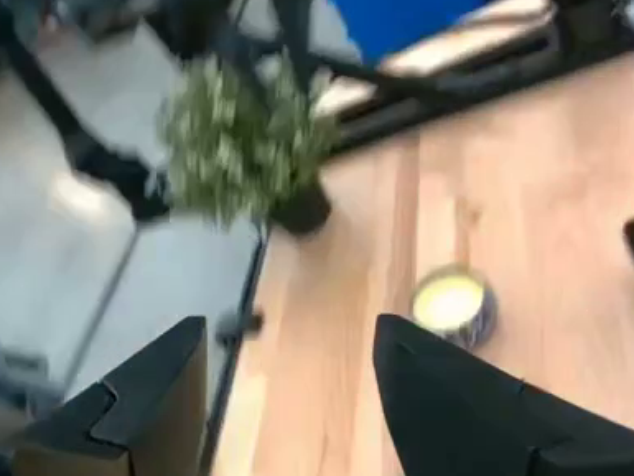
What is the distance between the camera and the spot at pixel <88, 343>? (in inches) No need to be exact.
90 in
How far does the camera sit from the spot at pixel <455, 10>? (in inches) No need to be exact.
84 in
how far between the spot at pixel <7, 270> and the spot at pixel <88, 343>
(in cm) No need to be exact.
139 cm
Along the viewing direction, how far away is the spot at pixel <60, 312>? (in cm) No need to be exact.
258 cm
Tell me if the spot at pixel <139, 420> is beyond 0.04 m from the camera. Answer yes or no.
yes
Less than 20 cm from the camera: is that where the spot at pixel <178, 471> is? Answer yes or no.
yes
